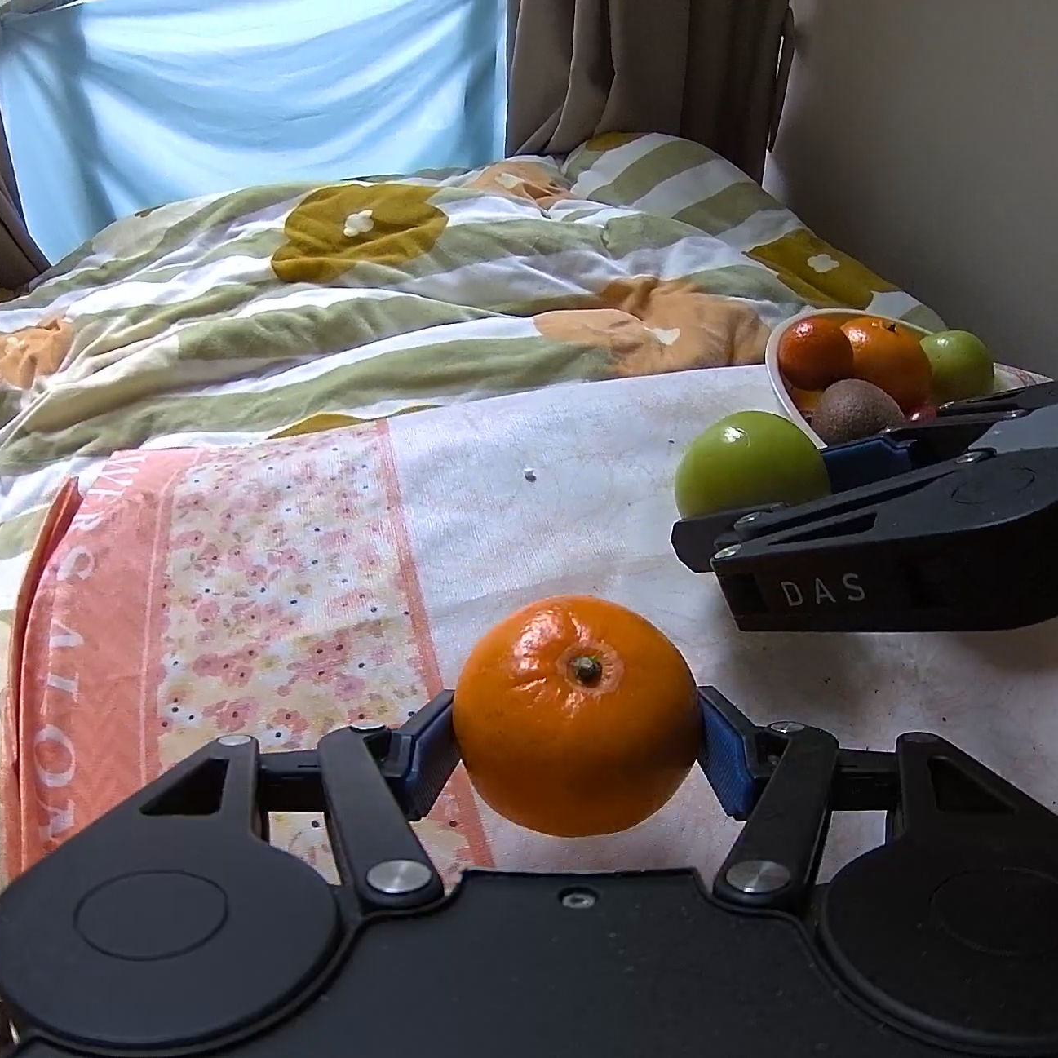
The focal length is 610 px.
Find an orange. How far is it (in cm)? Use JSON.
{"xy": [577, 716], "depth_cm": 11.5}
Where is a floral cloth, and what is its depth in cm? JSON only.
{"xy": [278, 568], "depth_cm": 22.3}
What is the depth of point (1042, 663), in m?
0.222
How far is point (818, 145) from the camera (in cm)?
102.6
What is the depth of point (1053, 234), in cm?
62.8
